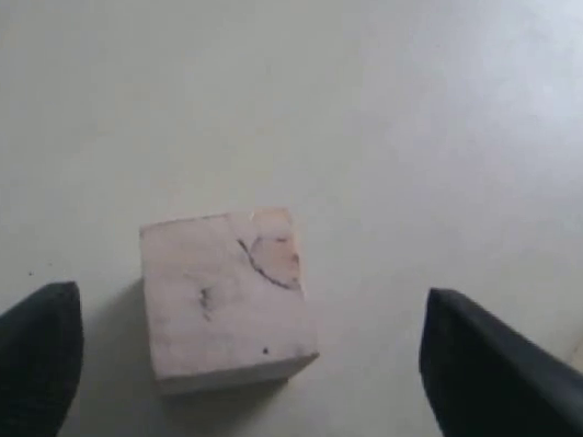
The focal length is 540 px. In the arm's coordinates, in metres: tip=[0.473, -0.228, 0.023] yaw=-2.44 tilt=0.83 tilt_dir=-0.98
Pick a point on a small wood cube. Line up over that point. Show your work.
Small wood cube: at (229, 323)
Going straight down, the gripper lands at: (258, 329)
Offset right in the picture ~ -0.006 m
Offset up in the picture ~ 0.001 m
Picture right, in the arm's axes = (cos(yaw), sin(yaw)) = (cos(-2.44), sin(-2.44)) = (-0.764, -0.645)
Picture up, in the arm's axes = (-sin(yaw), cos(yaw)) = (0.645, -0.764)
Move = offset right * picture right + offset up * picture up = -0.006 * (-0.764, -0.645) + 0.001 * (0.645, -0.764) = (0.005, 0.003) m
Target = tip + move = (0.473, -0.228) + (0.005, 0.003) = (0.478, -0.225) m
Length of the move = sqrt(0.005**2 + 0.003**2) = 0.006 m
Already lined up (within 0.02 m)? 0.006 < 0.02, so yes
